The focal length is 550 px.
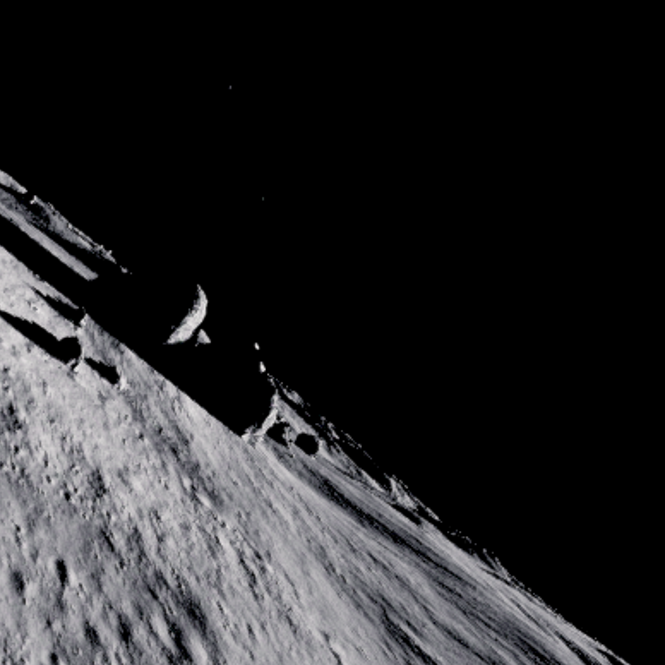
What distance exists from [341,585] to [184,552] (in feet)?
54.9

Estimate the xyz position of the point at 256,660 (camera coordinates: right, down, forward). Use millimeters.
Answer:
(-2445, 10359, 16552)

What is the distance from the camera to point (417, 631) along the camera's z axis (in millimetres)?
36281

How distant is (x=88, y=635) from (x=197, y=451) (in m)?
22.3

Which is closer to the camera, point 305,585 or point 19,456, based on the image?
point 19,456

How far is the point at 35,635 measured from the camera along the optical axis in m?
9.80

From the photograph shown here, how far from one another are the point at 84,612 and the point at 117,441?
12.1m

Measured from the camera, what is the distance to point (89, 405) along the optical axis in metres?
23.5

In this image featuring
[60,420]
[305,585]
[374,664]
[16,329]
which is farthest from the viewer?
[305,585]

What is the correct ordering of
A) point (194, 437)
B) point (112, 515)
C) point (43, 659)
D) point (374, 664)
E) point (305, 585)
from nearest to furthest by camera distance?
point (43, 659) → point (112, 515) → point (374, 664) → point (305, 585) → point (194, 437)

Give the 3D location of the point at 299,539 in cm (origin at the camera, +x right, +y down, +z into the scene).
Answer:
(-231, 1348, 3476)

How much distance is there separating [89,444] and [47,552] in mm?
8246

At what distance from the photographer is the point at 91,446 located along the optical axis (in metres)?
20.1

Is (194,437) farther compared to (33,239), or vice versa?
(33,239)

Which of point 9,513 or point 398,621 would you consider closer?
point 9,513

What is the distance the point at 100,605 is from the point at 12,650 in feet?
11.2

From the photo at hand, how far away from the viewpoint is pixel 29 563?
11.4 meters

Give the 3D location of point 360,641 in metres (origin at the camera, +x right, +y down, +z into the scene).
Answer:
(1.26, 15.25, 26.44)

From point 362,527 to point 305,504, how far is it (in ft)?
114

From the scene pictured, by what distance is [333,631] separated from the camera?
2481 cm

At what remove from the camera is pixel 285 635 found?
66.5 ft

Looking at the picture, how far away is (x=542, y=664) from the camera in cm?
5484

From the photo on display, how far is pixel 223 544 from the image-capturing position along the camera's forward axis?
23462 millimetres
